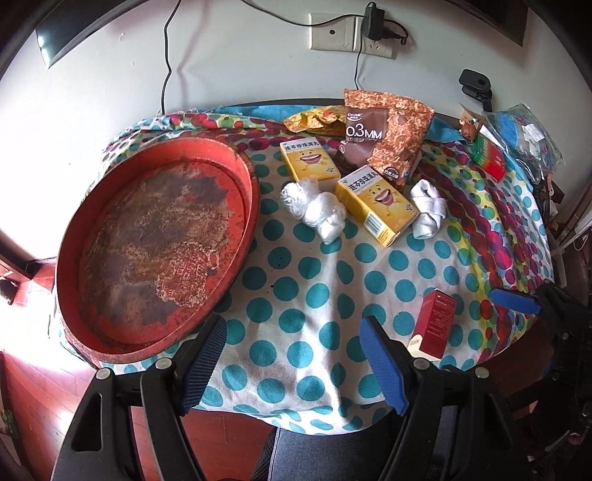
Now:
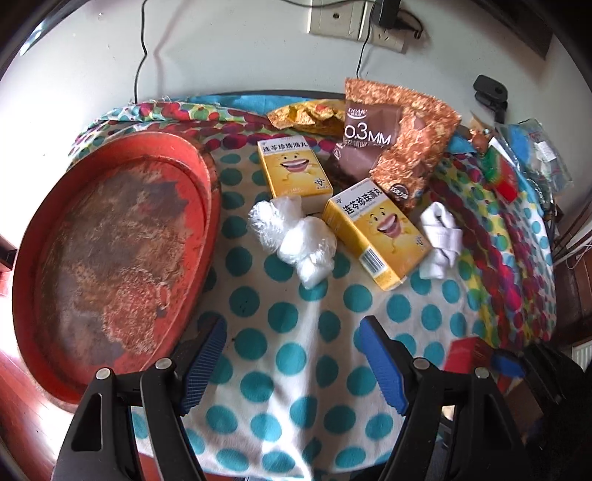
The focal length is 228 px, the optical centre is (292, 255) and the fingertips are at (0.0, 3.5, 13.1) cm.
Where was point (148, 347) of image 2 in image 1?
[201, 300]
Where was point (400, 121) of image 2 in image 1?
[387, 119]
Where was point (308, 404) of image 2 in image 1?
[332, 328]
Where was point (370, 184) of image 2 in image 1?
[368, 169]
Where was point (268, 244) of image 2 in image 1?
[296, 213]
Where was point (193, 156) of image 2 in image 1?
[229, 156]
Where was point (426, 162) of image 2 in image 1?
[409, 148]
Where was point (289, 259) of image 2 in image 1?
[312, 223]
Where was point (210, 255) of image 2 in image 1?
[254, 226]
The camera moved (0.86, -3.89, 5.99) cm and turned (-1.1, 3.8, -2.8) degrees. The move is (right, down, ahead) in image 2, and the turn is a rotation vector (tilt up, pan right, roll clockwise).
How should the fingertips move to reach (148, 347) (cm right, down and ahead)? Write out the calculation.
Same point in image 1: (201, 300)
Lens distortion: too large to triangulate
Depth ≈ 14.7 cm
Right of the camera ≈ -11.6 cm
Down from the camera ≈ 7.4 cm
From the fingertips = (right, down, depth) − fingertips = (-11.6, 7.4, 14.7) − (0.0, 3.5, 13.1) = (-11.6, 3.9, 1.6) cm
Would the fingertips close on that exact spot? no
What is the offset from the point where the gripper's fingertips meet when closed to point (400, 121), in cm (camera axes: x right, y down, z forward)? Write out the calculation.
Same point in image 1: (387, 119)
Lens distortion: too large to triangulate
Depth ≈ 16.6 cm
Right of the camera ≈ 10.0 cm
Down from the camera ≈ -12.4 cm
From the fingertips = (right, down, depth) − fingertips = (10.0, -12.4, 16.6) − (0.0, 3.5, 13.1) = (10.0, -15.9, 3.5) cm
Would the fingertips close on that exact spot? no
